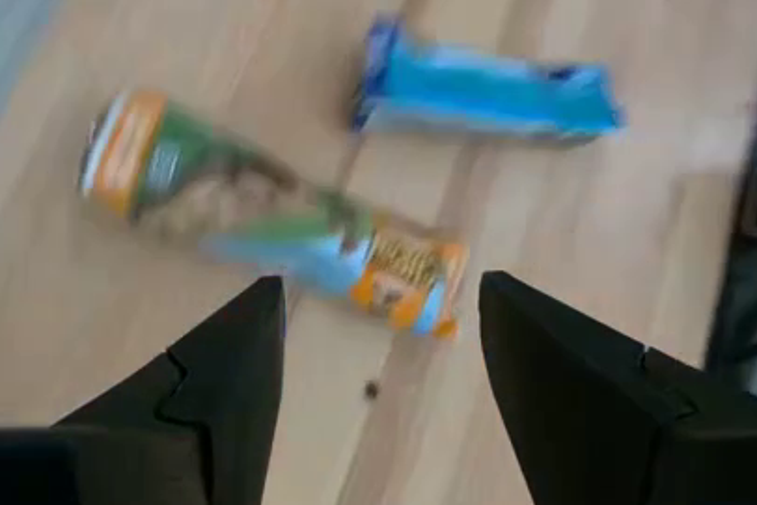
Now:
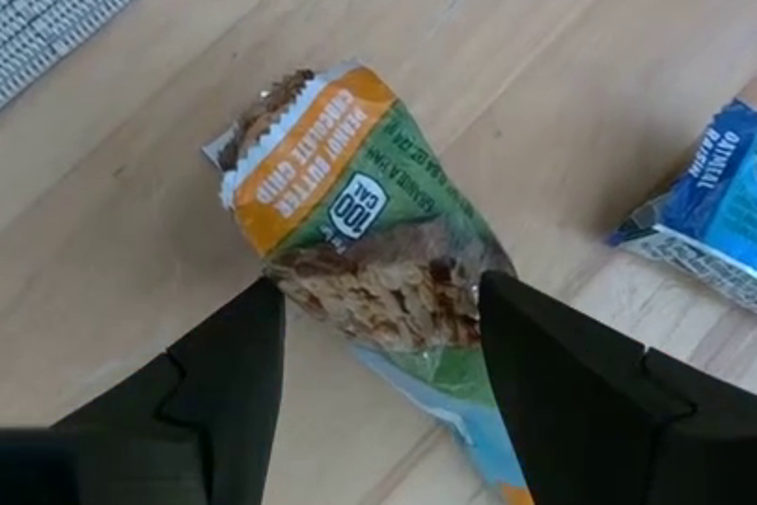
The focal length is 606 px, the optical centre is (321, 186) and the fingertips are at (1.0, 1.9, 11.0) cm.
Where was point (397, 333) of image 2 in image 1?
[219, 219]
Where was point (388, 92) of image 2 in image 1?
[162, 99]
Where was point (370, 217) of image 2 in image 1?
[172, 166]
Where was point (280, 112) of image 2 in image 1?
[100, 132]
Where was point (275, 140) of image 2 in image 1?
[102, 148]
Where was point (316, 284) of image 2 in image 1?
[160, 214]
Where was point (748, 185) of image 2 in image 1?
[411, 61]
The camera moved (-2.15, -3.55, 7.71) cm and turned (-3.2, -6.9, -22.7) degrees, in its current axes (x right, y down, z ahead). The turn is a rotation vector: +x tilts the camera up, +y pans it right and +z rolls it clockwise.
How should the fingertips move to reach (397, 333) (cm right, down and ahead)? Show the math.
In image 1: (219, 219)
Lens distortion: small
Corrected for the turn = (219, 219) rotated by (3.2, 6.9, 22.7) degrees = (293, 159)
Parallax in y = 159 - 333 = -174 px
Pixels from centre = 159 - 186 = -27 px
Depth = (focal length × move down - pixels from centre × move ahead) / parallax = (606 × (-3.55) - (-27) × 7.71) / (-174) = (-2151.3 - (-208.17)) / (-174) = -1943.13 / (-174) = 11.2 cm
Right of the camera = (x - centre x) × depth / focal length = (397 - 321) × 11.2 / 606 = 1.4 cm
Down from the camera = (y - centre y) × depth / focal length = (333 - 186) × 11.2 / 606 = 2.7 cm
From the fingertips = (right, down, depth) - fingertips = (1.4, 2.7, 11.2) - (1.0, 1.9, 11.0) = (0.4, 0.8, 0.2) cm
Would closing now pinch that exact spot? yes
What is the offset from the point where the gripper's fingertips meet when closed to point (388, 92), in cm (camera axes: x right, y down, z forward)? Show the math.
In image 1: (162, 99)
Lens distortion: small
Corrected for the turn = (162, 99) rotated by (3.2, 6.9, 22.7) degrees = (286, 27)
Parallax in x = 286 - 388 = -102 px
Pixels from centre = 286 - 321 = -35 px
Depth = (focal length × move right - pixels from centre × move ahead) / parallax = (606 × (-2.15) - (-35) × 7.71) / (-102) = (-1302.9 - (-269.85)) / (-102) = -1033.05 / (-102) = 10.1 cm
Right of the camera = (x - centre x) × depth / focal length = (388 - 321) × 10.1 / 606 = 1.1 cm
Down from the camera = (y - centre y) × depth / focal length = (92 - 186) × 10.1 / 606 = -1.6 cm
From the fingertips = (right, down, depth) - fingertips = (1.1, -1.6, 10.1) - (1.0, 1.9, 11.0) = (0.1, -3.5, -0.9) cm
Would closing now pinch that exact spot? no
